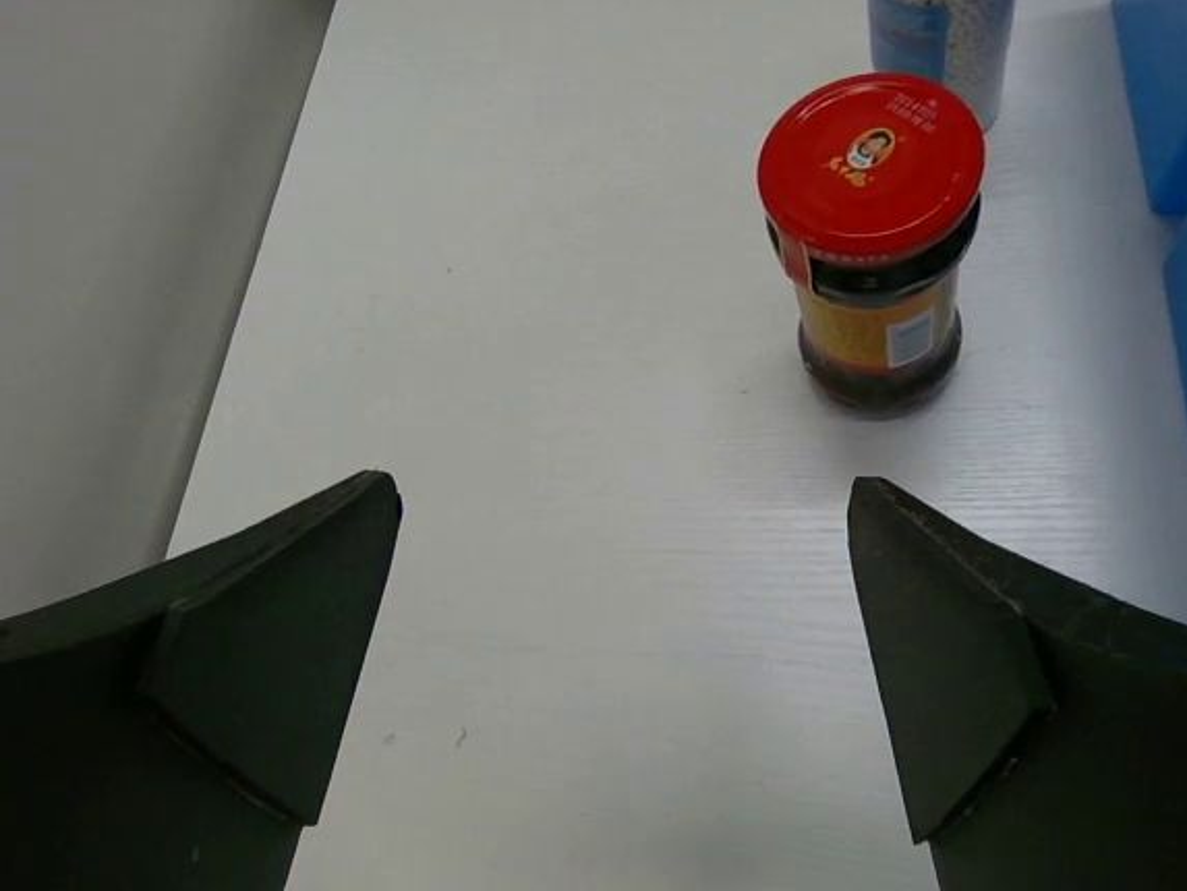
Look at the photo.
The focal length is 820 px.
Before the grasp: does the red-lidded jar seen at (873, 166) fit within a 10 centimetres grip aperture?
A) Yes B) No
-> A) Yes
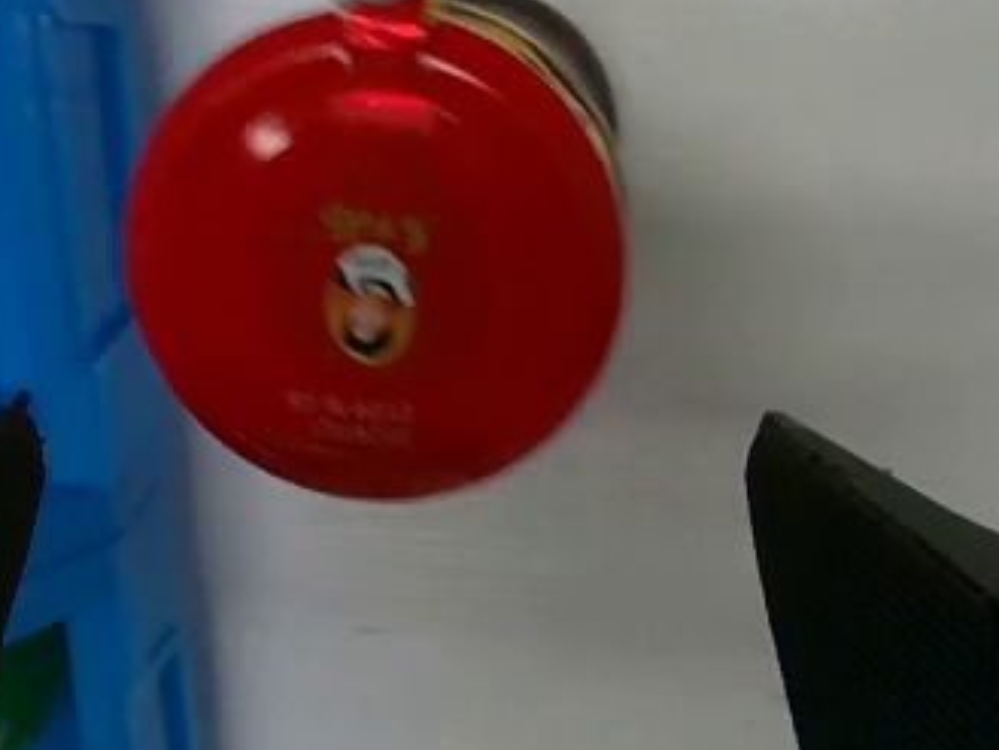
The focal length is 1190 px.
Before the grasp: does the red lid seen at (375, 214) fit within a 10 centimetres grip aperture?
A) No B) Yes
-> B) Yes
